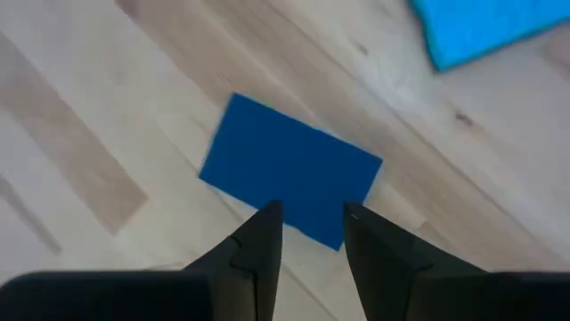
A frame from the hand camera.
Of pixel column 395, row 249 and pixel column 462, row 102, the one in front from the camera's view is pixel column 395, row 249.
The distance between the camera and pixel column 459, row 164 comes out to 19.0 cm.
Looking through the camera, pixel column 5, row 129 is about 25.6 cm away.
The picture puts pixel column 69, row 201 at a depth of 24.3 cm.
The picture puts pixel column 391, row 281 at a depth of 6.7 cm.
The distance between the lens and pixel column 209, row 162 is 21.5 cm.
